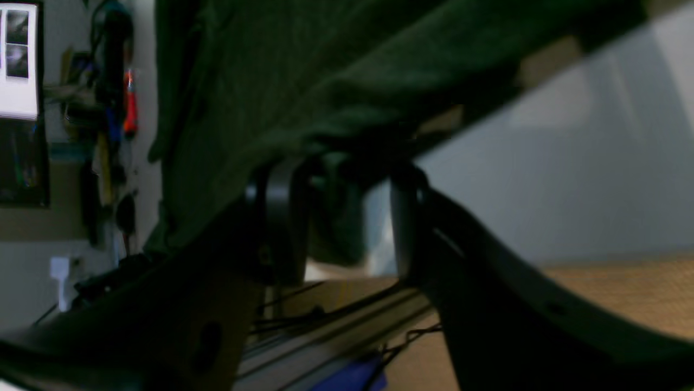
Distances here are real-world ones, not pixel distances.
the point at (182, 137) to the point at (509, 124) straight line:
32.8 cm
depth to the point at (391, 83):
11.6 cm
the point at (122, 178) camera range:
75.7 cm
the point at (566, 170) z-depth:
9.0 cm
measured depth of the point at (36, 93):
72.7 cm
the point at (182, 137) camera distance:
32.5 cm
depth reading for the point at (598, 60):
8.2 cm
real distance the point at (122, 178) to the point at (36, 93):
29.1 cm
